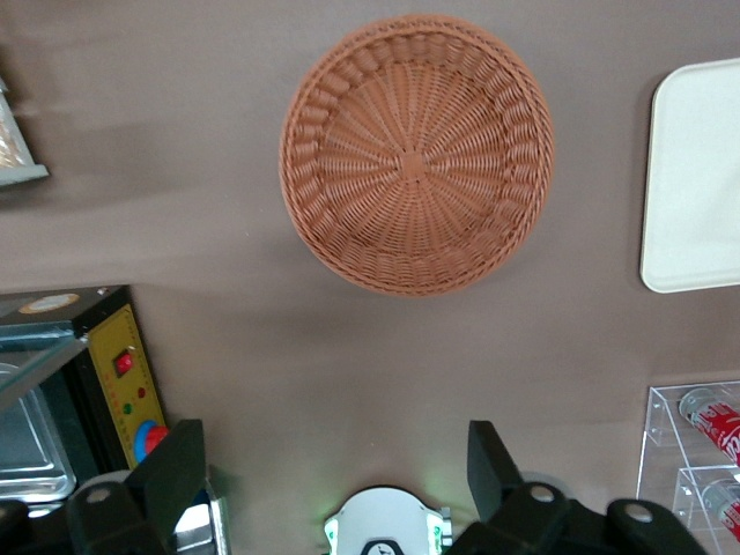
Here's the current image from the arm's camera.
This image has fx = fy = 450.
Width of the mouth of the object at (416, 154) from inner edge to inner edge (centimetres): 27.3
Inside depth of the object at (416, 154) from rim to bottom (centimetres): 4.7
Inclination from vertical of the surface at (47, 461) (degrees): 86
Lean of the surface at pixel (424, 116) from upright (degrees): 89
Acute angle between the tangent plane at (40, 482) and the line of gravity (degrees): 88
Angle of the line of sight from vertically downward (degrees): 19
